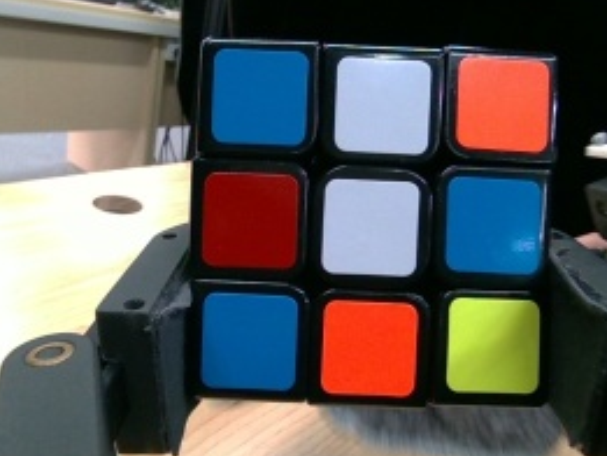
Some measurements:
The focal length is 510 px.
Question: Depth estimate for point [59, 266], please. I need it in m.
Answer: I'd estimate 0.386 m.

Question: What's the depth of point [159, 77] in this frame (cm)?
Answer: I'd say 189.7 cm.

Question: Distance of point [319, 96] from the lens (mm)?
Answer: It's 85 mm away.

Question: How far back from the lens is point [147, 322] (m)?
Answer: Maybe 0.071 m.

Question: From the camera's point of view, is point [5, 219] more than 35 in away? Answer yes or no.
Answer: No.

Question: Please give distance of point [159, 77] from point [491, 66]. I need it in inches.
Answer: approx 77.6 in

